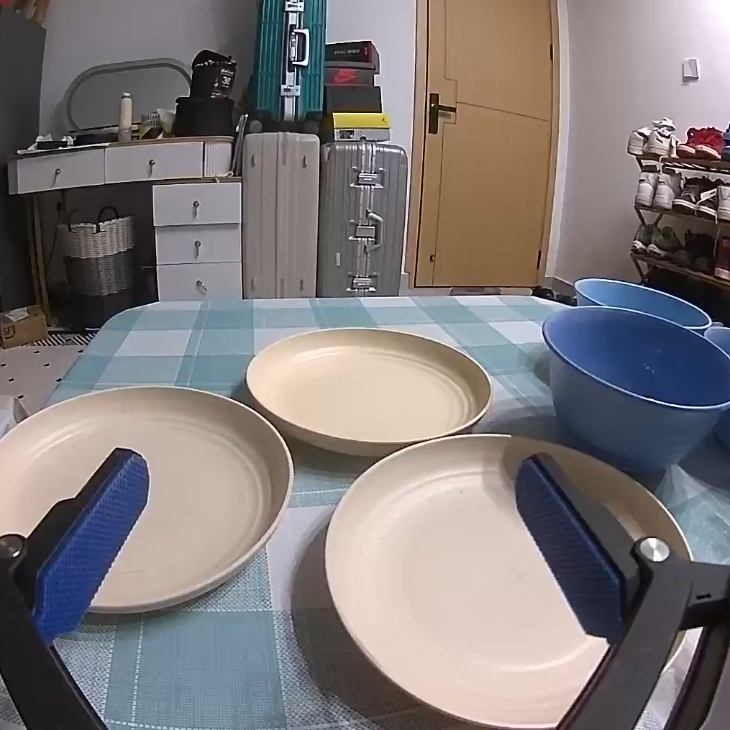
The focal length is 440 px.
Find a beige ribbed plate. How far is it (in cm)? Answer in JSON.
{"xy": [351, 390], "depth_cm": 45.2}
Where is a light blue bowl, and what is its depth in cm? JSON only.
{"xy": [603, 388], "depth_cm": 27.0}
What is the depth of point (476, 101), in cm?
251.2
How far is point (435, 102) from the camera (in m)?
2.485
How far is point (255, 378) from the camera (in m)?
0.421
